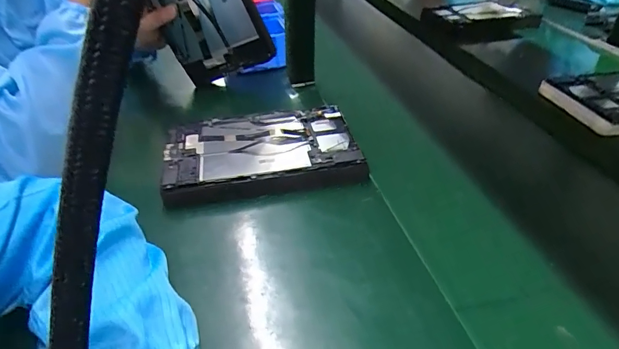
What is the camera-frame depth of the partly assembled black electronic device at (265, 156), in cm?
54.2
